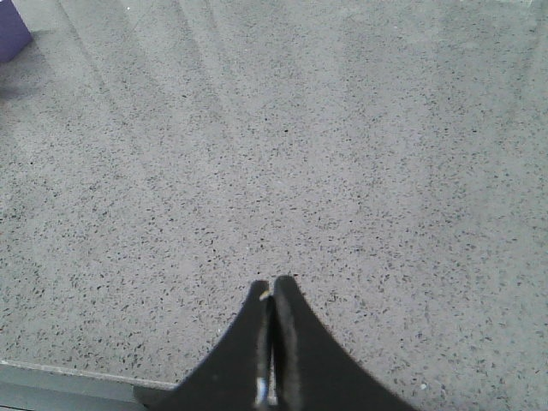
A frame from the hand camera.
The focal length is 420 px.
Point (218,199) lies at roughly 322 mm from the camera.
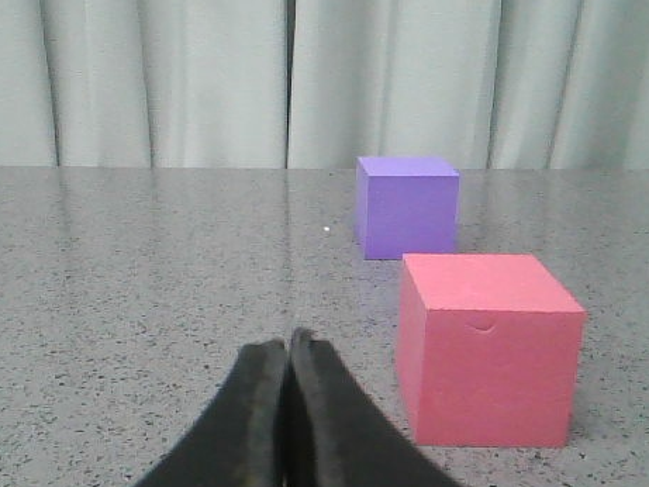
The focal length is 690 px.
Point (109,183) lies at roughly 651 mm from the camera.
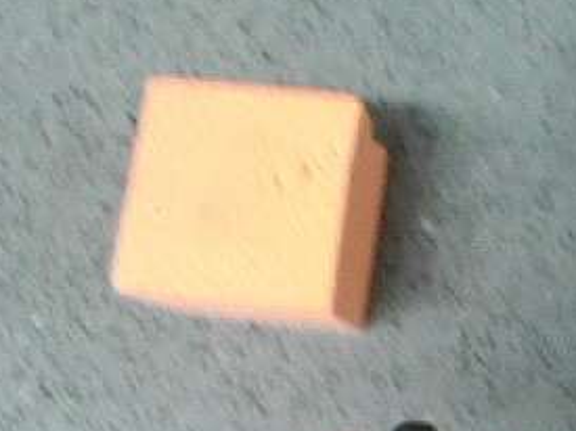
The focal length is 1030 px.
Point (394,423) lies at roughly 316 mm from the camera.
